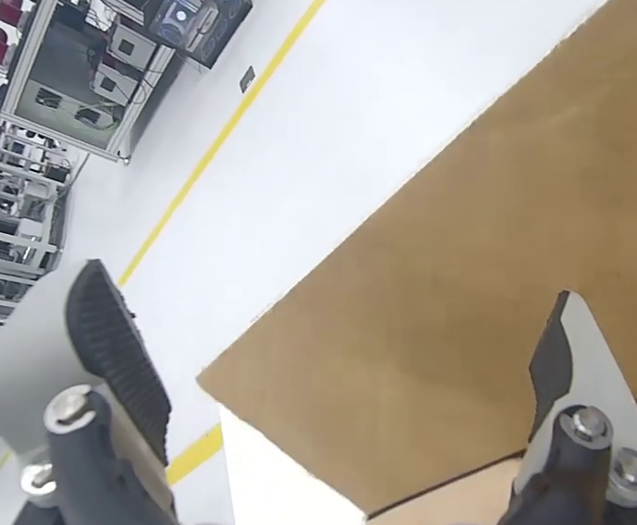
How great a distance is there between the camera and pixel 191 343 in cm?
205.7

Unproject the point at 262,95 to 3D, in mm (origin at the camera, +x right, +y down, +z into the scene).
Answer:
(-265, -785, 2109)

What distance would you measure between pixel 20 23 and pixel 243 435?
12.773 feet

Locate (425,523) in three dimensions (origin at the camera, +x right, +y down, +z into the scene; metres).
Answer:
(0.052, 0.126, 0.206)

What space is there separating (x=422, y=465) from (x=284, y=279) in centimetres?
145.0

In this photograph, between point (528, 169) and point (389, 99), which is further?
point (389, 99)

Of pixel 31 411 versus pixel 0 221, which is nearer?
pixel 31 411

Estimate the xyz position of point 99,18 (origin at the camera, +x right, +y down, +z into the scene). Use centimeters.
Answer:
(-160.9, -179.3, 327.5)

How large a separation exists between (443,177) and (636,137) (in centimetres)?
5.3

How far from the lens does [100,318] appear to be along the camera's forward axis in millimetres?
102

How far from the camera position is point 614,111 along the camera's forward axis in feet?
0.373

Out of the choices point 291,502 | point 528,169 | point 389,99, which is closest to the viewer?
point 528,169

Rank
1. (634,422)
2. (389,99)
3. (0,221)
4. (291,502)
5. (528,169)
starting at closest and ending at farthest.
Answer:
(634,422), (528,169), (291,502), (389,99), (0,221)

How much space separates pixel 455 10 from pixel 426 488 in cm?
146.2

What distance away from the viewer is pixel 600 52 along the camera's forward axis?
10.8 cm

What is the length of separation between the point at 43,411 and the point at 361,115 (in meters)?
1.556

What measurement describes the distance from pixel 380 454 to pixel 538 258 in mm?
122

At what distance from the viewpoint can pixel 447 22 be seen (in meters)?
1.338

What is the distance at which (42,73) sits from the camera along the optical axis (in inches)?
119.35

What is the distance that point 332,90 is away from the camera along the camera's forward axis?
1.704 metres

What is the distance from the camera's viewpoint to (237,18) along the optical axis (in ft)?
8.252

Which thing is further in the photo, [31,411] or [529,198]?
[529,198]

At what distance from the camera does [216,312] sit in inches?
76.62
